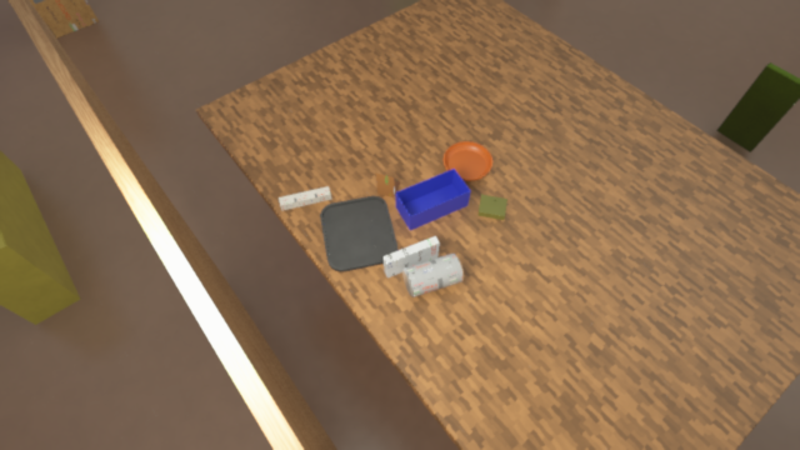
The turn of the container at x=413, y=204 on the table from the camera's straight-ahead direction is 64°.
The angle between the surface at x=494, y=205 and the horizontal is 0°.
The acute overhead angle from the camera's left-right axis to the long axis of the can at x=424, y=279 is 19°.
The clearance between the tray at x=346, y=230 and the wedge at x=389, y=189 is 1.5 centimeters.
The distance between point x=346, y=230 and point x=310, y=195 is 13.2 centimeters.
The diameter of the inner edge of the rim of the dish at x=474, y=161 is 12.1 centimeters.
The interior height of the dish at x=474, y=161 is 1.8 centimeters.
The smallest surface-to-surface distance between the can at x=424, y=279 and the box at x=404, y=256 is 1.1 centimeters.
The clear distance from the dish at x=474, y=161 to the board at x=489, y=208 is 4.6 centimeters.
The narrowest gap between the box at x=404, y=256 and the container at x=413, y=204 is 7.5 centimeters.
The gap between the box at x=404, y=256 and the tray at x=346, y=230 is 1.7 centimeters.
